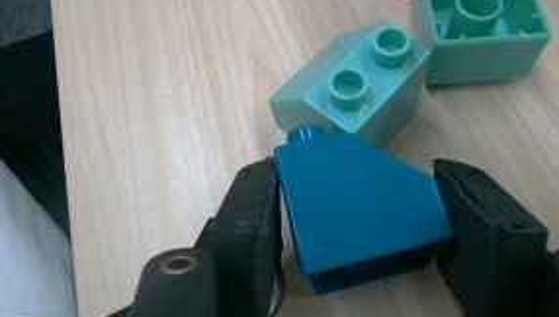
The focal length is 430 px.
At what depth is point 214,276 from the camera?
0.218ft

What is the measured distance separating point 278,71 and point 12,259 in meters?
0.118

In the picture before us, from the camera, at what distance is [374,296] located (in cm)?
10.8

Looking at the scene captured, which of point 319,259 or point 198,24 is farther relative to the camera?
point 198,24

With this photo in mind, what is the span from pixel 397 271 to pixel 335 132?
0.031 meters

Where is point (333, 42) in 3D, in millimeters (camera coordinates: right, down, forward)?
(16, -33, 121)

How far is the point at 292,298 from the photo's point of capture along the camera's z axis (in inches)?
4.37

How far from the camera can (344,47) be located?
111 mm

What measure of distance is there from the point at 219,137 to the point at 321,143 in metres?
0.057

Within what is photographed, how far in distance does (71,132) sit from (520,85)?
0.146 metres

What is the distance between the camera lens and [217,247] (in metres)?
0.072

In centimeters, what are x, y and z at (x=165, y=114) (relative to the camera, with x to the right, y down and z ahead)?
(-3.7, -1.4, 14.3)

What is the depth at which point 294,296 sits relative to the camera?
111 millimetres

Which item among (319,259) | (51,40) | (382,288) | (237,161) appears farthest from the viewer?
(51,40)

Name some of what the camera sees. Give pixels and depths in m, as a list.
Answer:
- mint hollow block [477,20]: 0.115 m
- blue sloped block [358,212]: 0.079 m
- teal two-stud block [350,87]: 0.103 m

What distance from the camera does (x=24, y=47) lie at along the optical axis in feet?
0.912

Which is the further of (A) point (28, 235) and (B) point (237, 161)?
(A) point (28, 235)

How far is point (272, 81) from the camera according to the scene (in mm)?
143
